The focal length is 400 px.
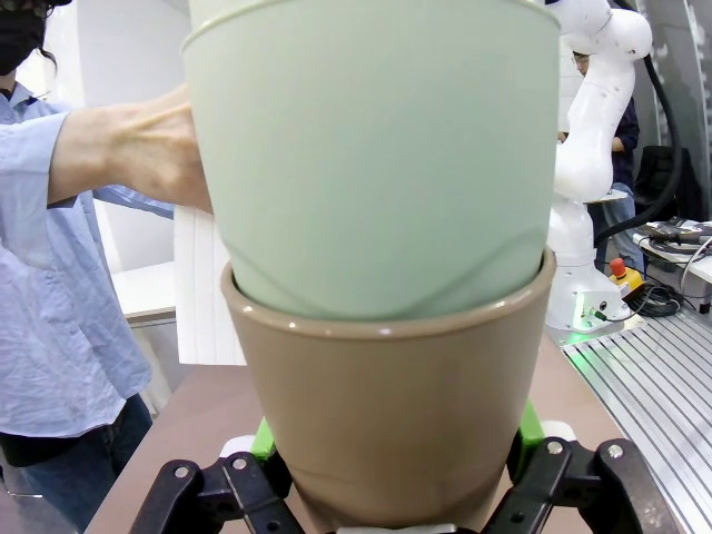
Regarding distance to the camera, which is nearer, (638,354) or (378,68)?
(378,68)

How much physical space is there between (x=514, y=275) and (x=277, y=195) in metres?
0.046

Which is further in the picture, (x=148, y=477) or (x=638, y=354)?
(x=638, y=354)

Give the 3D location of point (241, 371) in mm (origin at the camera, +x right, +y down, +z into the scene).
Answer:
(-177, 160, 649)

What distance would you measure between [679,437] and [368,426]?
2.187 ft

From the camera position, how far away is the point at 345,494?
0.290 ft

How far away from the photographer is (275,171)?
0.209 feet

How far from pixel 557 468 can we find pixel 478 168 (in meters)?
0.073

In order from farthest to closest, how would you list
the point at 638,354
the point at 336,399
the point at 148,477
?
the point at 638,354, the point at 148,477, the point at 336,399

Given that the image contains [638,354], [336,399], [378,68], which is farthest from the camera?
[638,354]

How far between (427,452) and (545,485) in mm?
30

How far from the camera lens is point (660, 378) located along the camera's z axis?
1.879 ft

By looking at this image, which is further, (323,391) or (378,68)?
(323,391)

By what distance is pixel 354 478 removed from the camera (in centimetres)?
8.4

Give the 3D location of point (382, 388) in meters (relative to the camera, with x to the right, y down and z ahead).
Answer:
(0.006, 0.020, 0.071)

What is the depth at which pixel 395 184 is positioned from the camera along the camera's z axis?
60 mm

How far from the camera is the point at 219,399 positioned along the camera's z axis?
0.568 metres

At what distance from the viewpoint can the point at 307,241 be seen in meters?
0.067

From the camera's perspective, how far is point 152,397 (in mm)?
1508

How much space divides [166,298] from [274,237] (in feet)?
4.131

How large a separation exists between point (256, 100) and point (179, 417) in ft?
1.900

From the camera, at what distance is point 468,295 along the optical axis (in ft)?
0.229

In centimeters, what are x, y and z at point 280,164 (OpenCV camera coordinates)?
(-1.1, -1.8, 6.3)
